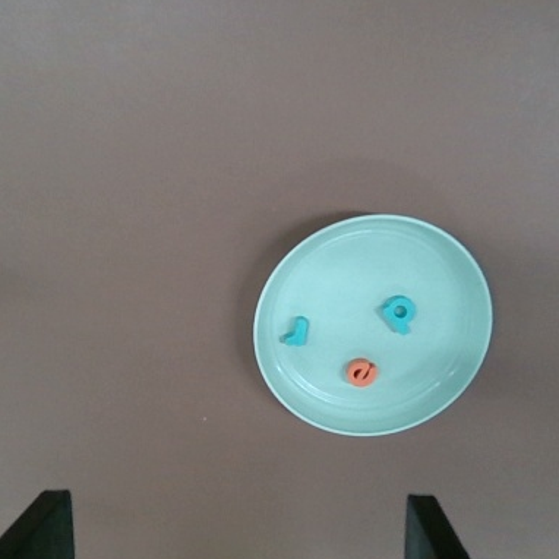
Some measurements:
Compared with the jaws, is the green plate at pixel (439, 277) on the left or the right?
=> right
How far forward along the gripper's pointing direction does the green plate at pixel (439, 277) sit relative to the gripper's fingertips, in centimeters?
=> 31.6
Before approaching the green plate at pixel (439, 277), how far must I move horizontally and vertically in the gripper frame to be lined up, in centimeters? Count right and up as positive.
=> [14.6, 4.3]
